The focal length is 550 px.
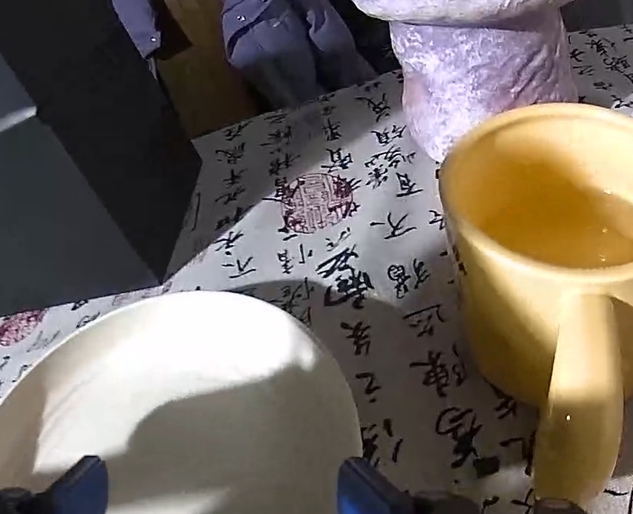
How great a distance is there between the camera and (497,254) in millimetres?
164

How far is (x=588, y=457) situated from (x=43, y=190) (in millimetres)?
283

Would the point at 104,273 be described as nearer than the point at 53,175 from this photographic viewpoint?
No

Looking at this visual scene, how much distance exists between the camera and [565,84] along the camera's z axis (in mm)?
292

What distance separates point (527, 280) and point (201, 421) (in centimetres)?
16.0

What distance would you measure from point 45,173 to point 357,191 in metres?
0.18

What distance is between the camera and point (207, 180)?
40.3 centimetres

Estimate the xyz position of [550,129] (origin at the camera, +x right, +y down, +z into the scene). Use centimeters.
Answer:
(9.8, -5.5, 21.4)

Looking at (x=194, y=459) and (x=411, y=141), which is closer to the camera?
(x=194, y=459)

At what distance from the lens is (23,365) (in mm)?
312

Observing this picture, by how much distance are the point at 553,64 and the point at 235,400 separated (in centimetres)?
24.6

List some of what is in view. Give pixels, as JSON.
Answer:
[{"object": "yellow mug", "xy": [567, 260]}]

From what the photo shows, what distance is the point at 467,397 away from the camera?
0.22m

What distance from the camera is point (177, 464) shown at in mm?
231

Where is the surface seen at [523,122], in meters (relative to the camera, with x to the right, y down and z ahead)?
(0.086, -0.057, 0.215)

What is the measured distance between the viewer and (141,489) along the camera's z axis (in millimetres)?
226

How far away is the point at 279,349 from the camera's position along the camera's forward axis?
240mm

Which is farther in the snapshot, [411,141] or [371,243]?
[411,141]
